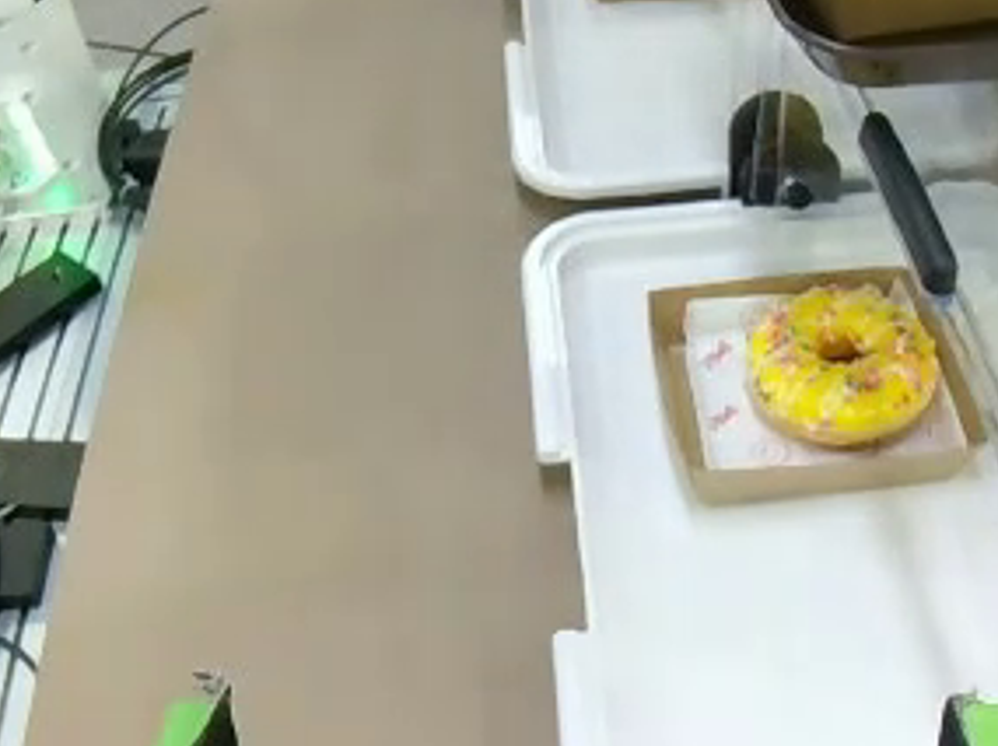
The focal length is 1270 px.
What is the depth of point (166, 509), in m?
0.620
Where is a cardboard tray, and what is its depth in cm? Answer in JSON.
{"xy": [852, 474], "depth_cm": 57.7}
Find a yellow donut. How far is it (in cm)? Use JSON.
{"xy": [845, 369], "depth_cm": 60.0}
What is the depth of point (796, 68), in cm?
84.3
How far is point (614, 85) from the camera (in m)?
0.843
